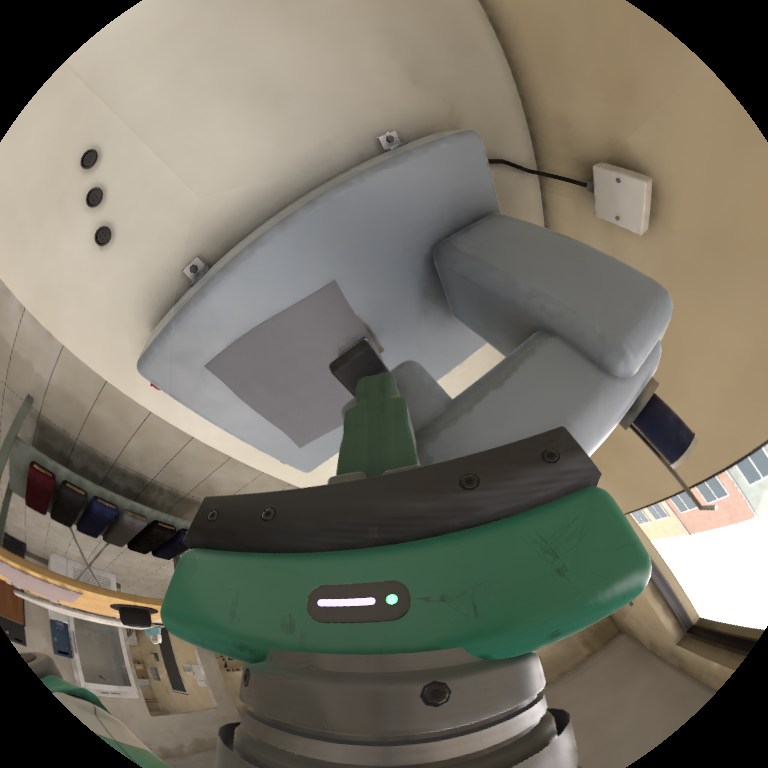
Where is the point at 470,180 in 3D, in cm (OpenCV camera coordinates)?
(8.8, -20.7, 21.4)

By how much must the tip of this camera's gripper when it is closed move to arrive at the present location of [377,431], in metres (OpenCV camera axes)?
(0.000, 0.015, -0.049)

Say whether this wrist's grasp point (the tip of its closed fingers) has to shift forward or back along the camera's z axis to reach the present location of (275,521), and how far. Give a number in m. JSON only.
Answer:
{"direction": "back", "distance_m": 0.094}

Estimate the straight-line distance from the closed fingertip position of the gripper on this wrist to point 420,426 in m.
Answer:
0.037

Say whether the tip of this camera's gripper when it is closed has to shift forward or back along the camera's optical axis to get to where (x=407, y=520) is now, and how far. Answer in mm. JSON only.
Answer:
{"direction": "back", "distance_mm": 101}

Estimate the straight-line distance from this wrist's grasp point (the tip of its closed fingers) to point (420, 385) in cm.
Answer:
4.2

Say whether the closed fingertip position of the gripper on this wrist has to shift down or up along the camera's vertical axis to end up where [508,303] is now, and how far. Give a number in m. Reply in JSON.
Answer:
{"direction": "up", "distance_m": 0.064}

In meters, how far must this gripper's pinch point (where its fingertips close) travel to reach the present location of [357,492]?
0.093

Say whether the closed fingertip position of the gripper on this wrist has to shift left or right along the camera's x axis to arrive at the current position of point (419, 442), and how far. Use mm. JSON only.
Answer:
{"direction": "right", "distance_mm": 24}

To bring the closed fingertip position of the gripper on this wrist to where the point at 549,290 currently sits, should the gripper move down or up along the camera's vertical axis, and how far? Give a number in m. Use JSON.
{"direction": "up", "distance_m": 0.068}

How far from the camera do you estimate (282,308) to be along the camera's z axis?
0.226 meters

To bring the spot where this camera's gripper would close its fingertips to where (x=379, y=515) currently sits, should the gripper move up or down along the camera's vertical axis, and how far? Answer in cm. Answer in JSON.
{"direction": "down", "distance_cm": 2.5}

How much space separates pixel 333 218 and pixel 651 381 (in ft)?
0.886

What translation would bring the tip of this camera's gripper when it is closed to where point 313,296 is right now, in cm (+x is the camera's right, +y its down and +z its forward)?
(-6.1, -8.2, 7.9)

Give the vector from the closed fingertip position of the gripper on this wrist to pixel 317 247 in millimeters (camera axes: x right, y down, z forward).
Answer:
(-53, -118, 53)

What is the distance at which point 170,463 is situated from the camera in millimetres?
1261

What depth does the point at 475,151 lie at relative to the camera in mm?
193

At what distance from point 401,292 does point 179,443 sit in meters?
1.569

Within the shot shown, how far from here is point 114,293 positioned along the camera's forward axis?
0.591ft

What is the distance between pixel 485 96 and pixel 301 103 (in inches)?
9.59
